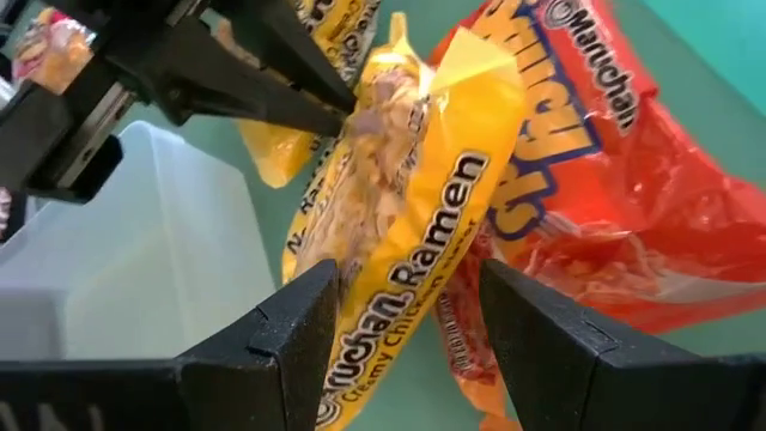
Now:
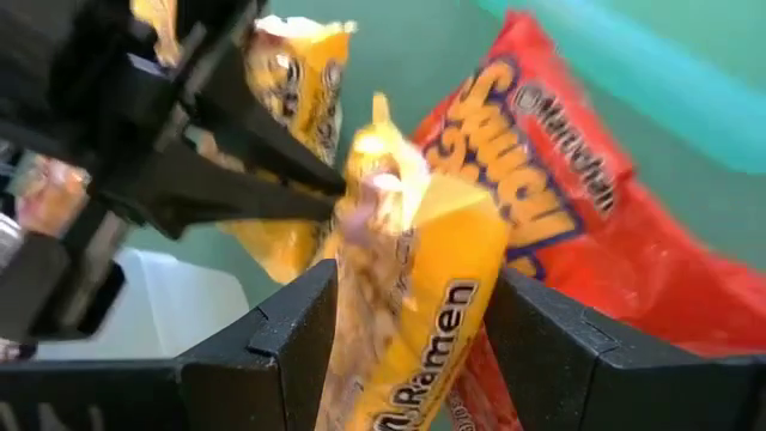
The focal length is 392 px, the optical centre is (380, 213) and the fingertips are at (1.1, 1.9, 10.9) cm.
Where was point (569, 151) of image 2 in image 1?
[595, 66]
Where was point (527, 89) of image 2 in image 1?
[560, 1]
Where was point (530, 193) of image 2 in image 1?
[551, 107]
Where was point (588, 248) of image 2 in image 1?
[602, 163]
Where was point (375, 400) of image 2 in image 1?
[372, 278]
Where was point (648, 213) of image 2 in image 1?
[666, 130]
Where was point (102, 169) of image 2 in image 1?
[110, 29]
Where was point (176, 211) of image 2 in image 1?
[183, 95]
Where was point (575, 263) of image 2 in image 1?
[588, 177]
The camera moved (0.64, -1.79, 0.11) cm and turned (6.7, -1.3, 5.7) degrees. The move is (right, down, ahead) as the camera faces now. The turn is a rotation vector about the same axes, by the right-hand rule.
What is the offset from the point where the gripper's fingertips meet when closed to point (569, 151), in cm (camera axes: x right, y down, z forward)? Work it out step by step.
Same point in image 1: (595, 66)
Lens distortion: small
Without the rotation = (595, 66) rotated by (-6.7, 1.3, -5.7) degrees = (585, 95)
Parallax in y = 95 - 151 = -56 px
Pixels from centre = 95 - 213 = -118 px
Depth = (focal length * move down - pixels from centre * move ahead) / parallax = (392 * (-1.79) - (-118) * 0.11) / (-56) = (-701.68 - (-12.98)) / (-56) = -688.7 / (-56) = 12.3 cm
Right of the camera = (x - centre x) * depth / focal length = (569 - 380) * 12.3 / 392 = 5.9 cm
Down from the camera = (y - centre y) * depth / focal length = (151 - 213) * 12.3 / 392 = -1.9 cm
From the fingertips = (right, down, depth) - fingertips = (5.9, -1.9, 12.3) - (1.1, 1.9, 10.9) = (4.8, -3.8, 1.4) cm
If I closed now, would that point be between the fingertips? no
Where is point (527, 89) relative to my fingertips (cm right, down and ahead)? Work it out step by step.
Same point in image 1: (560, 1)
Lens distortion: small
Without the rotation = (560, 1) rotated by (-6.7, 1.3, -5.7) degrees = (542, 39)
Parallax in y = 39 - 89 = -50 px
Pixels from centre = 39 - 213 = -174 px
Depth = (focal length * move down - pixels from centre * move ahead) / parallax = (392 * (-1.79) - (-174) * 0.11) / (-50) = (-701.68 - (-19.14)) / (-50) = -682.54 / (-50) = 13.7 cm
Right of the camera = (x - centre x) * depth / focal length = (527 - 380) * 13.7 / 392 = 5.1 cm
Down from the camera = (y - centre y) * depth / focal length = (89 - 213) * 13.7 / 392 = -4.3 cm
From the fingertips = (right, down, depth) - fingertips = (5.1, -4.3, 13.7) - (1.1, 1.9, 10.9) = (4.0, -6.2, 2.8) cm
If I closed now, would that point be between the fingertips? no
